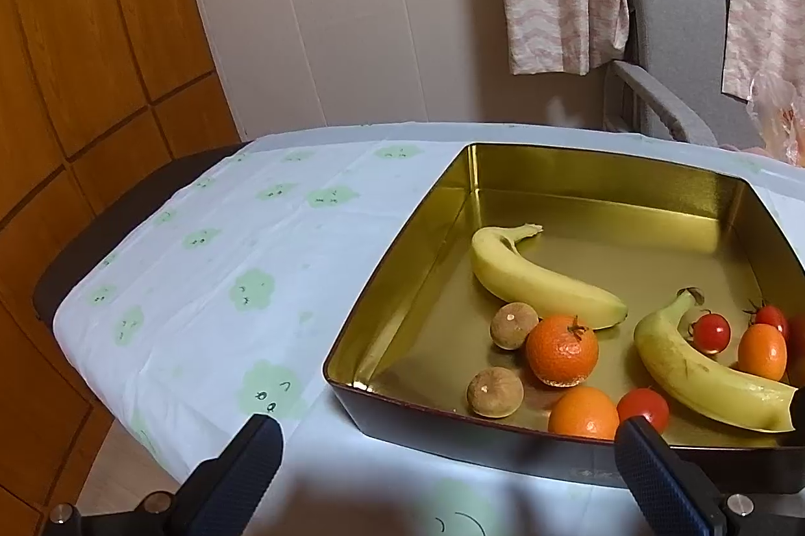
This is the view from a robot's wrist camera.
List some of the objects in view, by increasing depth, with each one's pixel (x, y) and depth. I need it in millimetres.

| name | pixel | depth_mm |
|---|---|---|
| yellow banana | [720, 392] | 169 |
| small orange fruit | [583, 411] | 175 |
| red cherry tomato | [646, 402] | 177 |
| small orange fruit | [762, 349] | 181 |
| small brown round fruit | [494, 392] | 195 |
| small orange fruit | [561, 351] | 198 |
| red cherry tomato | [770, 315] | 203 |
| red cherry tomato | [711, 333] | 209 |
| small brown round fruit | [510, 327] | 222 |
| yellow banana | [496, 263] | 252 |

